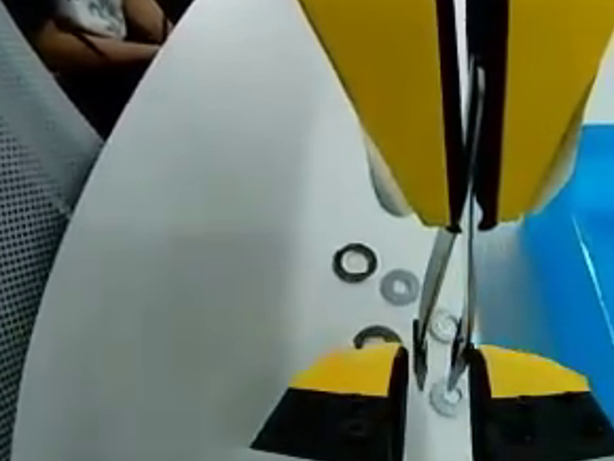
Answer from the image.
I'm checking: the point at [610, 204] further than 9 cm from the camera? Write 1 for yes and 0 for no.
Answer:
1
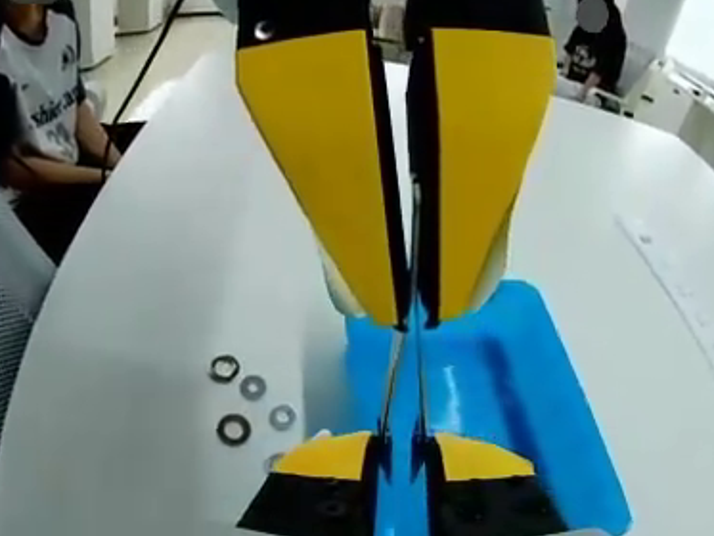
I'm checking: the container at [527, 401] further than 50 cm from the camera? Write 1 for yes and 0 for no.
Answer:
0
